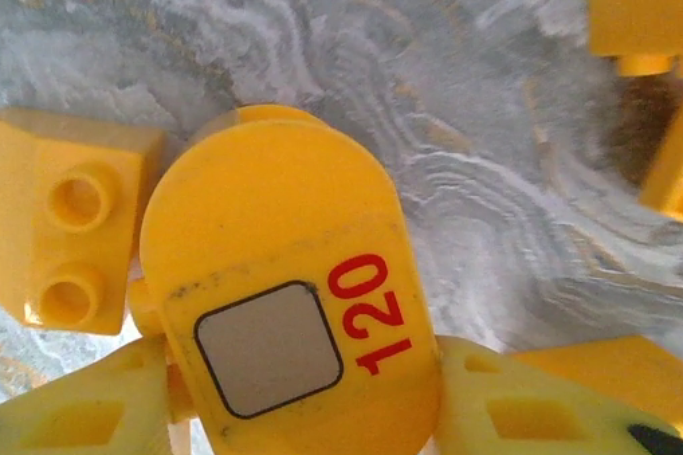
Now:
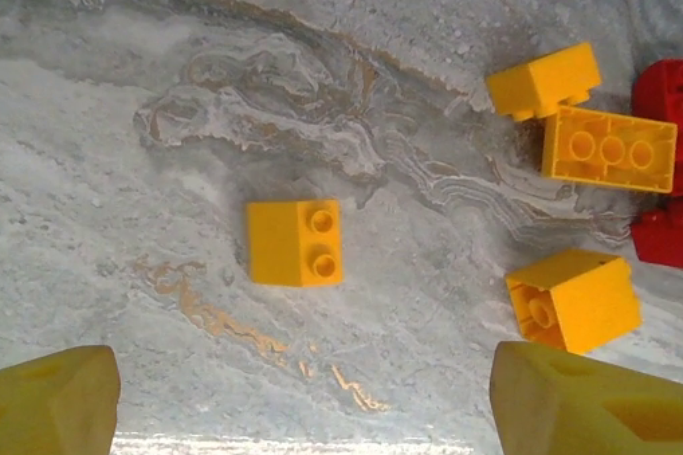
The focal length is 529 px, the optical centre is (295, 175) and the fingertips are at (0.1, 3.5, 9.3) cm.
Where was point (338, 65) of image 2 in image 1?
out of view
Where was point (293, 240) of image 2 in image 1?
[23, 227]
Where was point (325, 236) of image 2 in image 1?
[78, 236]
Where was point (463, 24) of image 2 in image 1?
out of view
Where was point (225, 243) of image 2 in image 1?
out of view
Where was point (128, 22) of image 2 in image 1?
out of view
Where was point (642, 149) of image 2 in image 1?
out of view
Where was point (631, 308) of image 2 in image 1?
out of view
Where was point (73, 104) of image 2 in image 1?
out of view
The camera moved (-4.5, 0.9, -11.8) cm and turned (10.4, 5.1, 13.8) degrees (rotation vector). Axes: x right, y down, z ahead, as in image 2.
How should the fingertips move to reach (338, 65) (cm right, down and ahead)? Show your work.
In image 1: out of view, so can't triangulate
Depth by eye ≈ 22.6 cm
Right of the camera = (x − centre x) × depth / focal length = (338 − 295) × 22.6 / 529 = 1.8 cm
Down from the camera = (y − centre y) × depth / focal length = (65 − 175) × 22.6 / 529 = -4.7 cm
Offset = (right, down, depth) − fingertips = (1.8, -4.7, 22.6) − (0.1, 3.5, 9.3) = (1.7, -8.2, 13.3) cm
Would the fingertips close on that exact spot? no
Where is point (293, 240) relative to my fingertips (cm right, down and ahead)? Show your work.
In image 1: (23, 227)
Lens distortion: small
Corrected for the turn = (23, 227) rotated by (-10.4, -5.1, -13.8) degrees = (-19, 409)
Shift in x = -19 − 293 = -312 px
Pixels from centre = -19 − 295 = -314 px
Depth = (focal length × move right − pixels from centre × move ahead) / shift = (529 × (-4.5) − (-314) × (-11.8)) / (-312) = (-2380.5 − 3705.2) / (-312) = -6085.7 / (-312) = 19.5 cm
Right of the camera = (x − centre x) × depth / focal length = (293 − 295) × 19.5 / 529 = -0.1 cm
Down from the camera = (y − centre y) × depth / focal length = (240 − 175) × 19.5 / 529 = 2.4 cm
Offset = (right, down, depth) − fingertips = (-0.1, 2.4, 19.5) − (0.1, 3.5, 9.3) = (-0.2, -1.1, 10.2) cm
Would the fingertips close on that exact spot? no
